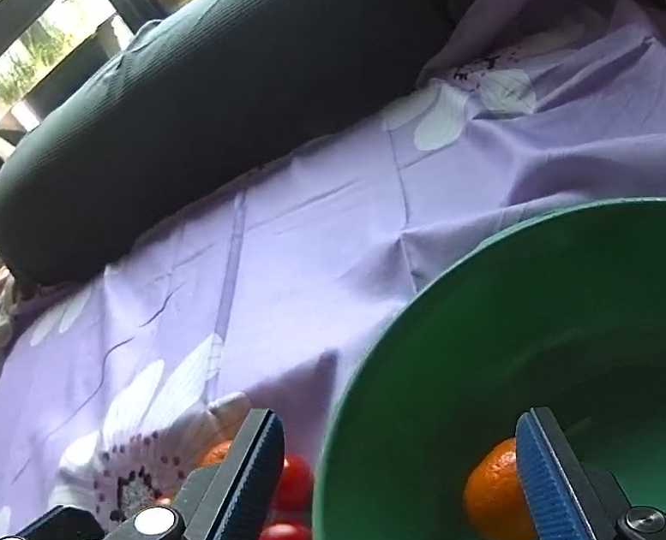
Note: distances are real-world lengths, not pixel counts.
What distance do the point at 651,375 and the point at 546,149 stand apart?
0.577 feet

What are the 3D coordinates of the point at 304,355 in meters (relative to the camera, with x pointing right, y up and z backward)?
(-0.017, -0.050, -0.310)

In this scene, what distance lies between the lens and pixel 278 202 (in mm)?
514

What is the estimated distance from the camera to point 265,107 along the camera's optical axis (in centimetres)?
58.4

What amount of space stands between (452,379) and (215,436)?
167 mm

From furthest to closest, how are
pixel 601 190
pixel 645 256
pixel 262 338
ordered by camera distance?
pixel 262 338 → pixel 601 190 → pixel 645 256

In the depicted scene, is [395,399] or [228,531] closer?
[228,531]

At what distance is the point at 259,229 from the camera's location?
1.624 ft

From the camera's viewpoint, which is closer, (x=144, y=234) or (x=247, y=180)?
(x=247, y=180)

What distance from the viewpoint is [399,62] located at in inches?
21.63

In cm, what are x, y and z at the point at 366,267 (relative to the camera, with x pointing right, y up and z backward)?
(2.3, 0.2, -36.3)

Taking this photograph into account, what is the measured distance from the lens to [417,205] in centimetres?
38.6

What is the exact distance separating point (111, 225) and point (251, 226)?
0.279 m

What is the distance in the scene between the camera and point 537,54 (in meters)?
0.443

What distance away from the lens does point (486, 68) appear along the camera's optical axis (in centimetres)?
47.1

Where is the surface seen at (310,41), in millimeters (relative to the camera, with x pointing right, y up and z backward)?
(-30, 253, -550)

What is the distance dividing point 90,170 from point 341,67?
14.12 inches

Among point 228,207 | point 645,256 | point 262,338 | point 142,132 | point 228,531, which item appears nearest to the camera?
point 228,531

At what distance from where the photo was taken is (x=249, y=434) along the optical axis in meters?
0.109

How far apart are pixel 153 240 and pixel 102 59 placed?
86.8 cm

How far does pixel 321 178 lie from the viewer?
0.498 m

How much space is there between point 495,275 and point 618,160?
5.30 inches
